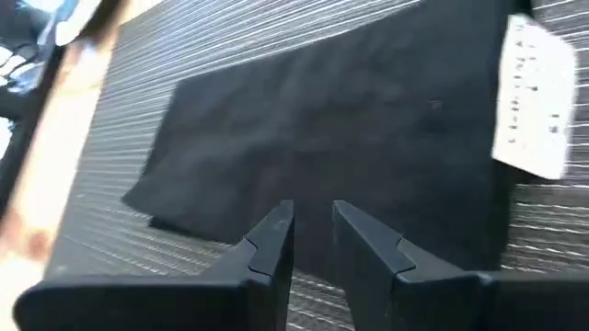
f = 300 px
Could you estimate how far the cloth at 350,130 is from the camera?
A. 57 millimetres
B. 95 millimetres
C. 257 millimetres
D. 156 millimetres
D
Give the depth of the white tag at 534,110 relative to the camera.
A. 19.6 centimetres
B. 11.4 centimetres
B
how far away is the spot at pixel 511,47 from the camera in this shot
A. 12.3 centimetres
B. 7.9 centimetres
A
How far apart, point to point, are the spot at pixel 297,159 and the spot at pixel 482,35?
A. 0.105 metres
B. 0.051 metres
A
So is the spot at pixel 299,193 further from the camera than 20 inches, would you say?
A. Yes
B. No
B
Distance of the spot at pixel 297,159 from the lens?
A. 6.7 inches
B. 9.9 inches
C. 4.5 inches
A
